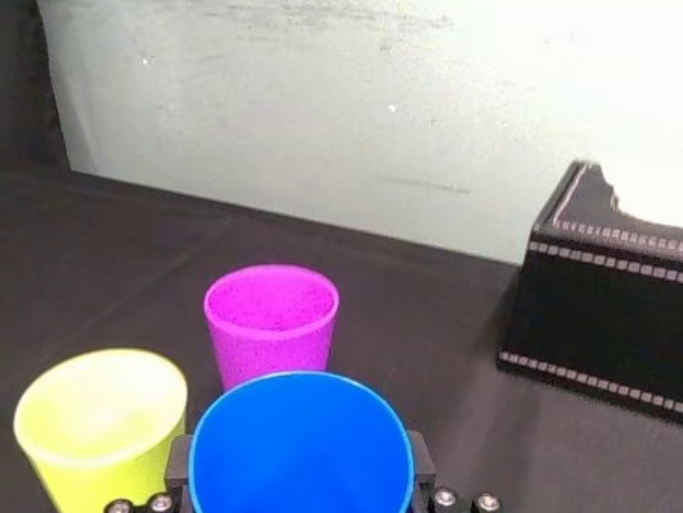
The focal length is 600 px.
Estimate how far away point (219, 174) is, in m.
0.931
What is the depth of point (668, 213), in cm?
31.3
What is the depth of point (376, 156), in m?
0.773
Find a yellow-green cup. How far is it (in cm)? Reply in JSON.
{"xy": [100, 429], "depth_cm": 25.3}
